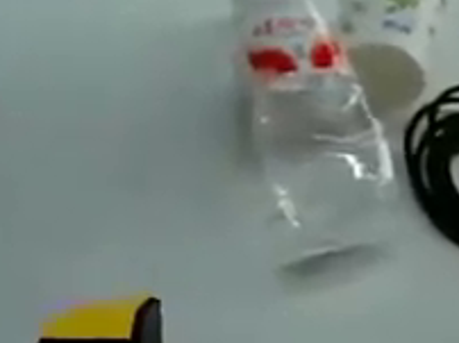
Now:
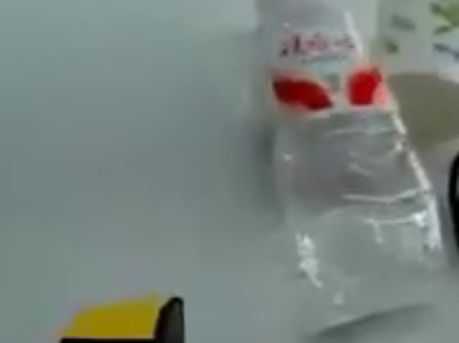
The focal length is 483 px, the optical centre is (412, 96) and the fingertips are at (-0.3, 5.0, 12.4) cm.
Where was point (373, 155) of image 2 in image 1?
[335, 110]
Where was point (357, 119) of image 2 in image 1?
[323, 81]
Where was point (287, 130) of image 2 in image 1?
[264, 97]
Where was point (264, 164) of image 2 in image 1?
[243, 128]
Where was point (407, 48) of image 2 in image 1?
[361, 27]
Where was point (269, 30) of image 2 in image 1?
[243, 17]
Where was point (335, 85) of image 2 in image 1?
[300, 52]
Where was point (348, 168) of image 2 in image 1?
[318, 120]
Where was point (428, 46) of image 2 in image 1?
[379, 23]
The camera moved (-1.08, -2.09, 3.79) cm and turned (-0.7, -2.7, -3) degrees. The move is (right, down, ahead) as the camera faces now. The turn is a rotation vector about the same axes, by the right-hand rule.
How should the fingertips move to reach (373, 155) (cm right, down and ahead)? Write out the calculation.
In image 1: (335, 110)
Lens distortion: small
With the camera's turn undone = (335, 110) rotated by (0.7, 2.7, 3) degrees = (358, 101)
Disparity in y = 101 - 155 = -54 px
Pixels from centre = 101 - 96 = 5 px
Depth = (focal length * move down - pixels from centre * move ahead) / disparity = (483 * (-2.09) - 5 * 3.79) / (-54) = (-1009.47 - 18.95) / (-54) = -1028.42 / (-54) = 19.0 cm
Right of the camera = (x - centre x) * depth / focal length = (373 - 412) * 19.0 / 483 = -1.5 cm
Down from the camera = (y - centre y) * depth / focal length = (155 - 96) * 19.0 / 483 = 2.3 cm
From the fingertips = (right, down, depth) - fingertips = (-1.5, 2.3, 19.0) - (-0.3, 5.0, 12.4) = (-1.2, -2.7, 6.6) cm
Between the fingers? no
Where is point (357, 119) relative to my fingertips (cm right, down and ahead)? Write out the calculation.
In image 1: (323, 81)
Lens distortion: small
With the camera's turn undone = (323, 81) rotated by (0.7, 2.7, 3) degrees = (347, 71)
Disparity in y = 71 - 119 = -48 px
Pixels from centre = 71 - 96 = -25 px
Depth = (focal length * move down - pixels from centre * move ahead) / disparity = (483 * (-2.09) - (-25) * 3.79) / (-48) = (-1009.47 - (-94.75)) / (-48) = -914.72 / (-48) = 19.1 cm
Right of the camera = (x - centre x) * depth / focal length = (357 - 412) * 19.1 / 483 = -2.2 cm
Down from the camera = (y - centre y) * depth / focal length = (119 - 96) * 19.1 / 483 = 0.9 cm
From the fingertips = (right, down, depth) - fingertips = (-2.2, 0.9, 19.1) - (-0.3, 5.0, 12.4) = (-1.9, -4.1, 6.7) cm
Between the fingers? no
